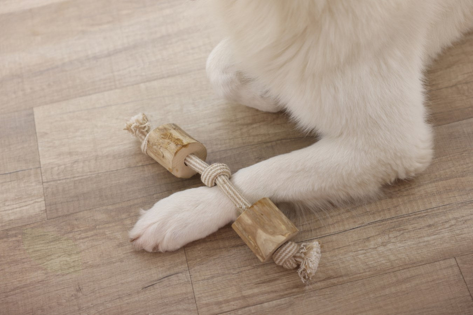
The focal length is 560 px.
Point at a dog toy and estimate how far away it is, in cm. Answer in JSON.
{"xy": [251, 218], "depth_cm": 54.6}
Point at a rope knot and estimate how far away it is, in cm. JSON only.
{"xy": [299, 258], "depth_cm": 56.6}
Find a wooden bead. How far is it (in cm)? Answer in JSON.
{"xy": [264, 228], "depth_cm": 54.2}
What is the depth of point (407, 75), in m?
0.566
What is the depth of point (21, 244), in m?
0.619
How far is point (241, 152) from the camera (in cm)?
66.4
